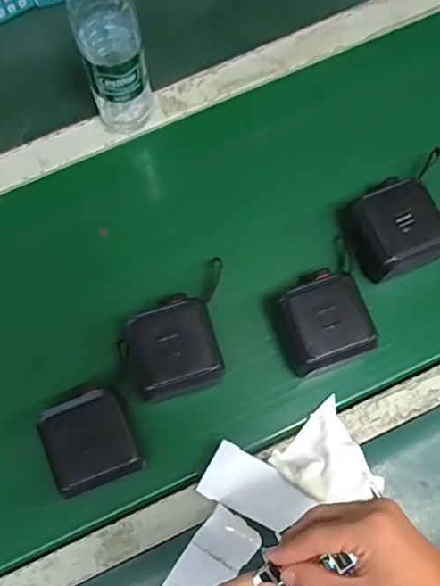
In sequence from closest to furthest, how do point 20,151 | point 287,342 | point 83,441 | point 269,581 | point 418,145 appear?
point 269,581, point 83,441, point 287,342, point 20,151, point 418,145

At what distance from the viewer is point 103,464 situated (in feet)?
1.676

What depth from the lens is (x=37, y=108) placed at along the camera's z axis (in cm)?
68.6

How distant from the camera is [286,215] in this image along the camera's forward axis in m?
0.883

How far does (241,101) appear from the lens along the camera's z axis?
0.837 metres

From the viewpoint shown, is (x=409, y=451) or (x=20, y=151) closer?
(x=409, y=451)

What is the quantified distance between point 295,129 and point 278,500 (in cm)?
55.5

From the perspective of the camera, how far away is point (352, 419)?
0.562 metres

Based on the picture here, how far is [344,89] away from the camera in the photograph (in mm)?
806

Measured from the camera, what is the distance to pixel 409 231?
1.911ft

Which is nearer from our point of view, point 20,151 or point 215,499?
point 215,499

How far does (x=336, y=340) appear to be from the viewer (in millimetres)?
539

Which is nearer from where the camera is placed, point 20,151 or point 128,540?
point 128,540

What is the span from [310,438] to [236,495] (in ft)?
0.318

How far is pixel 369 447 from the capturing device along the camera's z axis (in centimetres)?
55.1

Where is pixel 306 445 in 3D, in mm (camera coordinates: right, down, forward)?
(91, 160, 542)

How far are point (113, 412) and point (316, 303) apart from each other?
0.767 feet

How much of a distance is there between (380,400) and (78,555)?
35.6 cm

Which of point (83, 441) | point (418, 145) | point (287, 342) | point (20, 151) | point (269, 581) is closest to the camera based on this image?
point (269, 581)

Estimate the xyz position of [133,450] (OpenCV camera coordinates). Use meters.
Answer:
(-0.087, 0.158, 0.519)

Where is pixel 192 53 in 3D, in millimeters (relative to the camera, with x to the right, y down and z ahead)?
(-38, -327, 790)

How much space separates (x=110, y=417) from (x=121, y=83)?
345 millimetres

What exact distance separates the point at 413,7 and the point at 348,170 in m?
0.215
